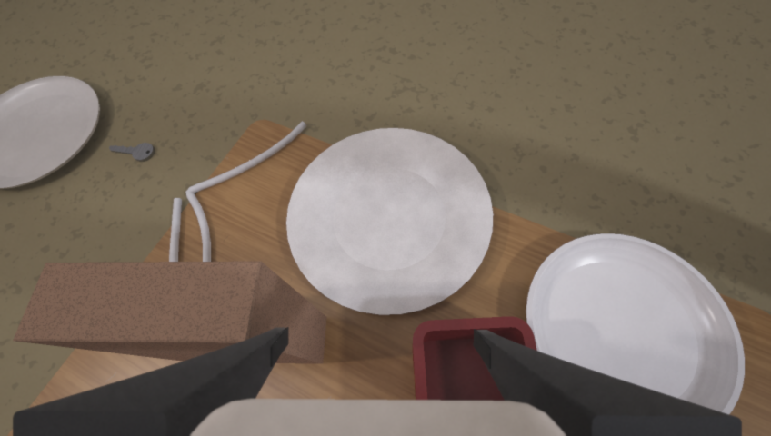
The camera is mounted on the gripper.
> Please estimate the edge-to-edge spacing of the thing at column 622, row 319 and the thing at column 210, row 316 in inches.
5.8 inches
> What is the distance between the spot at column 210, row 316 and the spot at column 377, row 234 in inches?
6.8 inches
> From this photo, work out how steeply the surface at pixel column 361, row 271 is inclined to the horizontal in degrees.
25 degrees
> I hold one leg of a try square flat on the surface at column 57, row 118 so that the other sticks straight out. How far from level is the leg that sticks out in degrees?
90 degrees
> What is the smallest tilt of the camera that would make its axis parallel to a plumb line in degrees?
25 degrees
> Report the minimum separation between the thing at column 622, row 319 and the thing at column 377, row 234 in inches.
1.5 inches
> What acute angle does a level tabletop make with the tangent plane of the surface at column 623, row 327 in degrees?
0 degrees
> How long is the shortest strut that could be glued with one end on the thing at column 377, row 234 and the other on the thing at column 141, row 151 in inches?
6.4 inches
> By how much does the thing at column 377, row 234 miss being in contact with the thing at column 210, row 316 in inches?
0.5 inches
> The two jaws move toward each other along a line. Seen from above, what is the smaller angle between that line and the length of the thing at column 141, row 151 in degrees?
20 degrees
